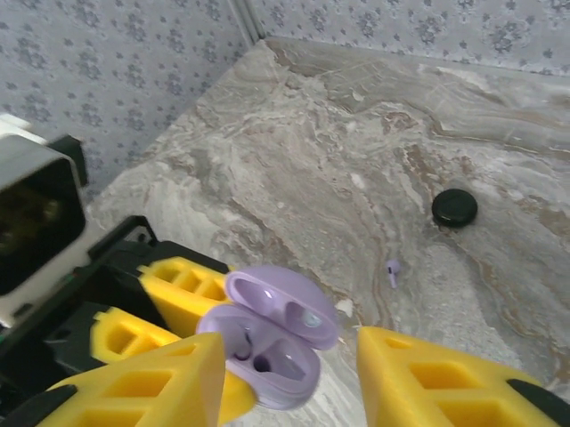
> Along the horizontal axis of the image, is the lavender charging case seen at x=286, y=316 left or right of the lavender earbud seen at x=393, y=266?
Left
> For a robot that picked up the lavender charging case seen at x=286, y=316, which way would it carry it to reach the small black round puck, left or right in the frame?
Right
> To place the lavender charging case seen at x=286, y=316 at the small black round puck, would a person move it down or up in the picture?
Up
> Depth from the camera, the lavender charging case seen at x=286, y=316 as reference: is the small black round puck closer or farther?
Farther
> Does the lavender charging case seen at x=286, y=316 have to move farther from or closer to the camera to get to the lavender earbud?
Farther
